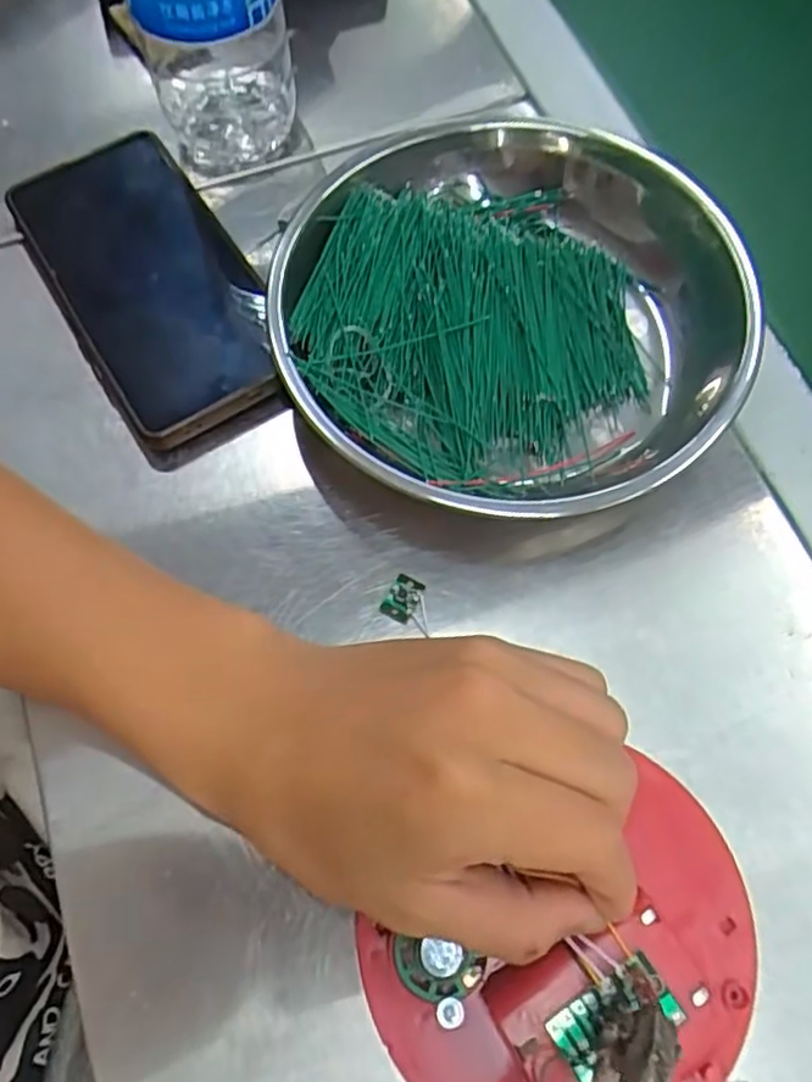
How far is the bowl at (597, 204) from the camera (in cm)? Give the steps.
Opposite edges: (267, 319), (764, 319)
Actual size ≈ 20.5 cm
Apparent size = 764 - 267 = 497 px
Focal length ≈ 750 px
Depth = focal length * actual size / apparent size = 750 * 20.5 / 497 = 30.9 cm
